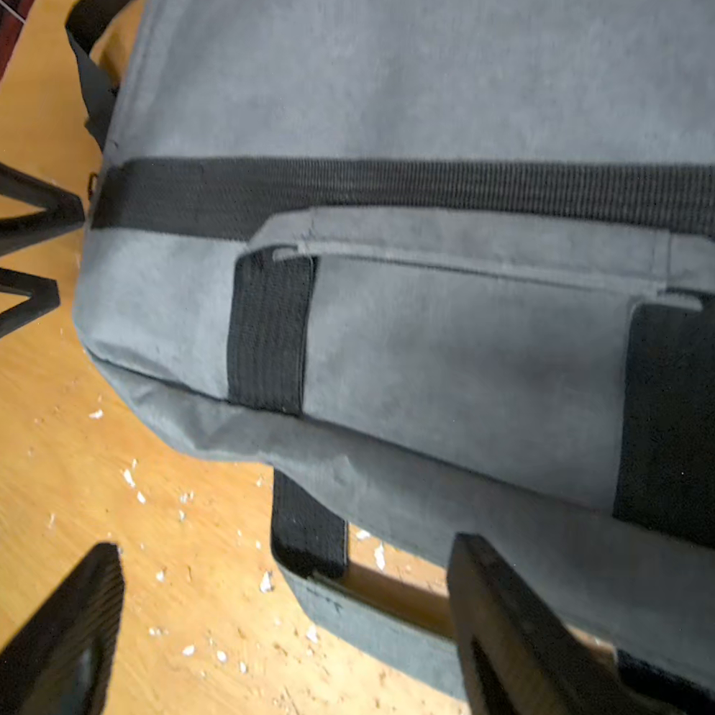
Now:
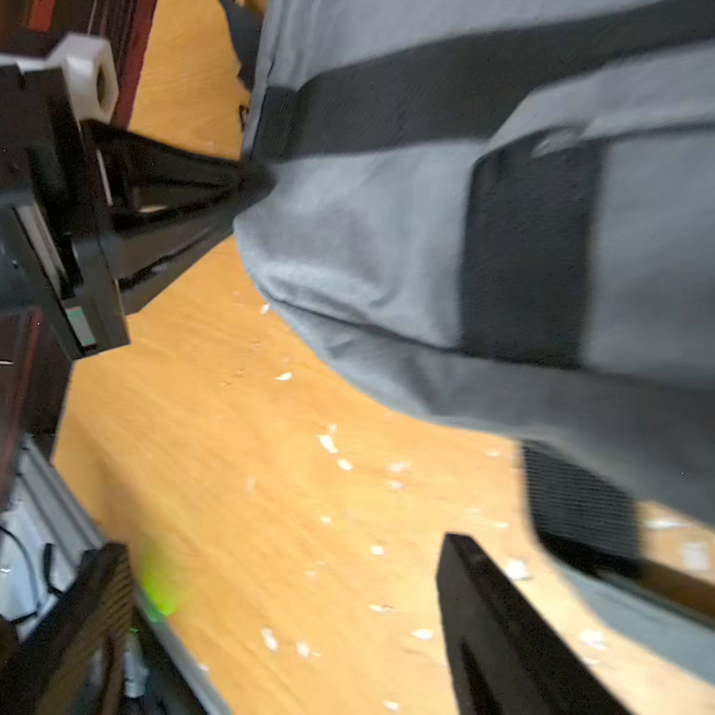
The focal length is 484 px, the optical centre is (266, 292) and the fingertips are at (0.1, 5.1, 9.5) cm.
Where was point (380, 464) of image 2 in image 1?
[170, 496]
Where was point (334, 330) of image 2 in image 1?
[139, 382]
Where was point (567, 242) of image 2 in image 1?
[295, 324]
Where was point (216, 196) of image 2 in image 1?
[29, 219]
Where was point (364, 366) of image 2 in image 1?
[157, 411]
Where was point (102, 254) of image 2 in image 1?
out of view
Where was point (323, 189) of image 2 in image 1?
[135, 257]
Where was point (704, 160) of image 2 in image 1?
[365, 279]
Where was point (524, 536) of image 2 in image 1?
[269, 552]
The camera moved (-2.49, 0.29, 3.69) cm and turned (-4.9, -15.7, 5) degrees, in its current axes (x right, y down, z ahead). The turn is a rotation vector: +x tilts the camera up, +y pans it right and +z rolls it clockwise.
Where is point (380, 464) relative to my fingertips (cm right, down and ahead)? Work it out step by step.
Match in image 1: (170, 496)
Lens distortion: small
Corrected for the turn = (170, 496) rotated by (4.9, 15.7, -5) degrees = (320, 448)
Disparity in x = 320 − 380 = -60 px
Pixels from centre = 320 − 266 = 54 px
Depth = (focal length × move right − pixels from centre × move ahead) / disparity = (484 × (-2.49) − 54 × 3.69) / (-60) = (-1205.16 − 199.26) / (-60) = -1404.42 / (-60) = 23.4 cm
Right of the camera ≈ 5.5 cm
Down from the camera ≈ 7.8 cm
From the fingertips = (right, down, depth) − fingertips = (5.5, 7.8, 23.4) − (0.1, 5.1, 9.5) = (5.4, 2.7, 13.9) cm
Between the fingers? no
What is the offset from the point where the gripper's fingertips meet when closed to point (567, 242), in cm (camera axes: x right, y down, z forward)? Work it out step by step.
Match in image 1: (295, 324)
Lens distortion: small
Corrected for the turn = (295, 324) rotated by (4.9, 15.7, -5) degrees = (435, 274)
Disparity in x = 435 − 567 = -132 px
Pixels from centre = 435 − 266 = 169 px
Depth = (focal length × move right − pixels from centre × move ahead) / disparity = (484 × (-2.49) − 169 × 3.69) / (-132) = (-1205.16 − 623.61) / (-132) = -1828.77 / (-132) = 13.9 cm
Right of the camera = (x − centre x) × depth / focal length = (567 − 266) × 13.9 / 484 = 8.6 cm
Down from the camera = (y − centre y) × depth / focal length = (242 − 292) × 13.9 / 484 = -1.4 cm
From the fingertips = (right, down, depth) − fingertips = (8.6, -1.4, 13.9) − (0.1, 5.1, 9.5) = (8.5, -6.5, 4.4) cm
Between the fingers? no
